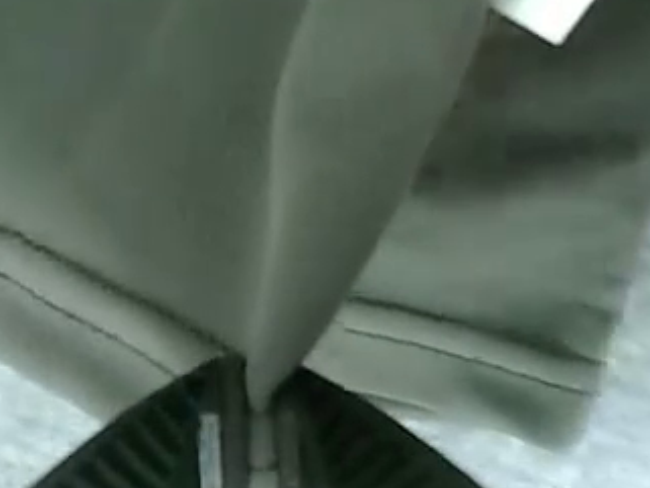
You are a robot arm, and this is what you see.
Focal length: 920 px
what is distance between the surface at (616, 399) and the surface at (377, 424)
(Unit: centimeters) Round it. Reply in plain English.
roughly 9 cm
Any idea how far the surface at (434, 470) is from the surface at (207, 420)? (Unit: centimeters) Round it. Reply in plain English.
Estimated: 3 cm.
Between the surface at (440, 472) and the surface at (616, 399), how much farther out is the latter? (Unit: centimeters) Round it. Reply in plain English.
That's about 8 cm.
